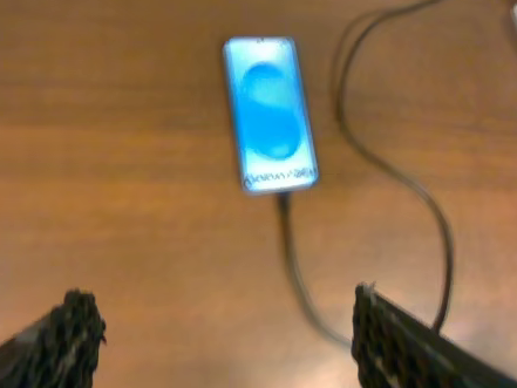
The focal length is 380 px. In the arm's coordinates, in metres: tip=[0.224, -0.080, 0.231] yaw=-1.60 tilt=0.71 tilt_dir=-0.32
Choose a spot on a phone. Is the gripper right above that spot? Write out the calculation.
Phone: pixel (269, 106)
Going straight down, the gripper lands at: (159, 274)
Error right in the image ≈ 0.099 m
Error up in the image ≈ 0.163 m
Image right, in the arm's axes = (cos(yaw), sin(yaw)) = (cos(-1.60), sin(-1.60)) = (-0.029, -1.000)
Image up, in the arm's axes = (-sin(yaw), cos(yaw)) = (1.000, -0.029)
Move = error right × image right + error up × image up = 0.099 × (-0.029, -1.000) + 0.163 × (1.000, -0.029) = (0.160, -0.104) m
New position = tip + move = (0.224, -0.080) + (0.160, -0.104) = (0.384, -0.184) m
Length of the move = √(0.160² + (-0.104)²) = 0.191 m
Lined up (within 0.02 m)? 0.191 ≥ 0.02, so no
